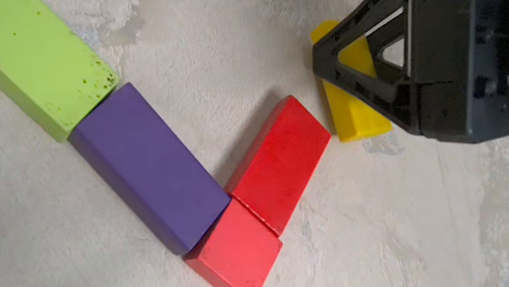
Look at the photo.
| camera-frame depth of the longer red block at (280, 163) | 21 centimeters |
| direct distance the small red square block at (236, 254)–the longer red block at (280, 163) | 5 centimeters |
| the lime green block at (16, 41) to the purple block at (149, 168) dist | 6 centimeters |
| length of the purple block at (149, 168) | 6 centimeters |
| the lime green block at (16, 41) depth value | 16 centimeters |
